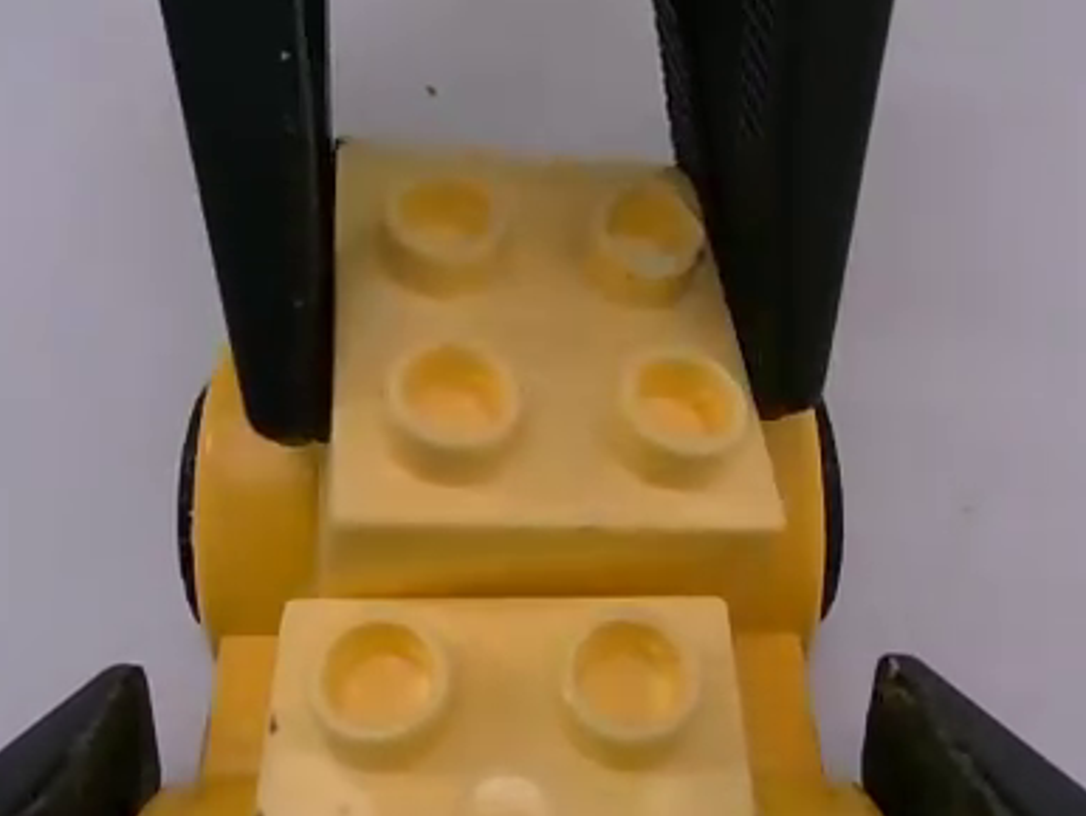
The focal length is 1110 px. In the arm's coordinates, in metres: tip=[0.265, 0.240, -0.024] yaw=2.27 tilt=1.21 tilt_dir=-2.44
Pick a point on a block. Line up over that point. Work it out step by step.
Block: pixel (509, 794)
Going straight down, the gripper lands at: (516, 726)
Offset right in the image ≈ 0.000 m
Offset up in the image ≈ -0.014 m
Image right, in the arm's axes = (cos(yaw), sin(yaw)) = (cos(2.27), sin(2.27)) = (-0.644, 0.765)
Image up, in the arm's axes = (-sin(yaw), cos(yaw)) = (-0.765, -0.644)
Move = offset right × image right + offset up × image up = 0.000 × (-0.644, 0.765) + (-0.014) × (-0.765, -0.644) = (0.011, 0.009) m
New position = tip + move = (0.265, 0.240) + (0.011, 0.009) = (0.276, 0.249) m
Distance to move = √(0.011² + 0.009²) = 0.014 m
Lined up before the move (within 0.02 m)? 0.014 < 0.02, so yes
